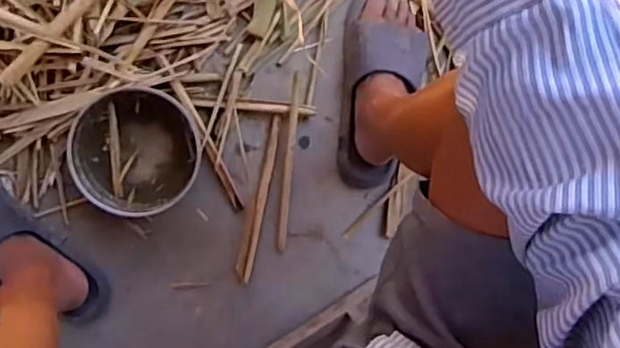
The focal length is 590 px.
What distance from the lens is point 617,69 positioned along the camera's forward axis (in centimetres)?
30.7

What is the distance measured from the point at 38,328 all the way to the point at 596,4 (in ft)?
1.783

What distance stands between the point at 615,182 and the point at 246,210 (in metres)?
0.574

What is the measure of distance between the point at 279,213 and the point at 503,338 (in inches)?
17.86

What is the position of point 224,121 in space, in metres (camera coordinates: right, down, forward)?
(-0.117, -0.072, 0.802)

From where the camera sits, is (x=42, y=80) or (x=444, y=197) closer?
(x=444, y=197)

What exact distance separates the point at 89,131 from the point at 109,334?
0.285m

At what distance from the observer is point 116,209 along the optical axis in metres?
0.753

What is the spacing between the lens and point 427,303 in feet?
1.571

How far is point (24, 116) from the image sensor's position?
2.449ft

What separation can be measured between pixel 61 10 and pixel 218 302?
0.442 metres

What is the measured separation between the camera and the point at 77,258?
0.805 meters

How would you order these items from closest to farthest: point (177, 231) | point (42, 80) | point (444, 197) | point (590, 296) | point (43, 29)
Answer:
point (590, 296)
point (444, 197)
point (43, 29)
point (42, 80)
point (177, 231)

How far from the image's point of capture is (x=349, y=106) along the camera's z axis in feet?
2.741

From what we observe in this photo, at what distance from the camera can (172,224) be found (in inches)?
32.64

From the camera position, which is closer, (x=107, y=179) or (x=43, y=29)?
(x=43, y=29)

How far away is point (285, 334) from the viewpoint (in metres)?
0.873

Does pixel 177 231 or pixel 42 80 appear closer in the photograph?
pixel 42 80

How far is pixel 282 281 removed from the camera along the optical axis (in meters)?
0.861

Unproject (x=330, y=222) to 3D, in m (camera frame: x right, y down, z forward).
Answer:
(0.029, 0.070, 0.867)

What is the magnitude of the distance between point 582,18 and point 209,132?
1.865 ft

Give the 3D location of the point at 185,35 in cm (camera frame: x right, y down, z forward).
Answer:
(-16.8, -18.6, 78.5)

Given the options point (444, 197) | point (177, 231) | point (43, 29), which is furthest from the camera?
point (177, 231)
